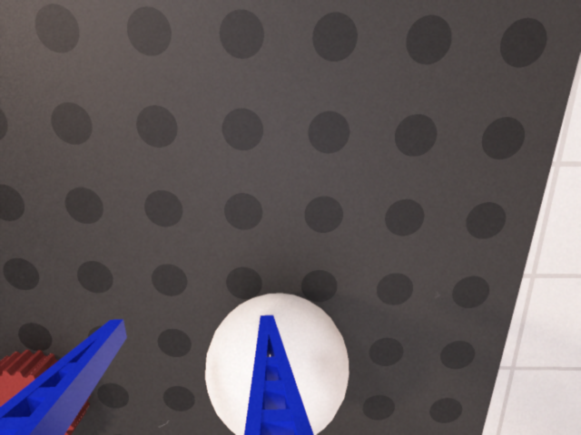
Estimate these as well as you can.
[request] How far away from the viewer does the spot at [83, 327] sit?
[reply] 17.9cm
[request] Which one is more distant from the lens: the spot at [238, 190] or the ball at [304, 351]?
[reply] the spot at [238, 190]
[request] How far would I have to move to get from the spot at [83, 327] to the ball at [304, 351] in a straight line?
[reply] 11.8cm
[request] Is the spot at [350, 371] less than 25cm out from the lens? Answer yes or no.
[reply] yes
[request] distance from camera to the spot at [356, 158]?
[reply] 15.0cm
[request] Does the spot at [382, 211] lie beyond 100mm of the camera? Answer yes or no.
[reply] yes
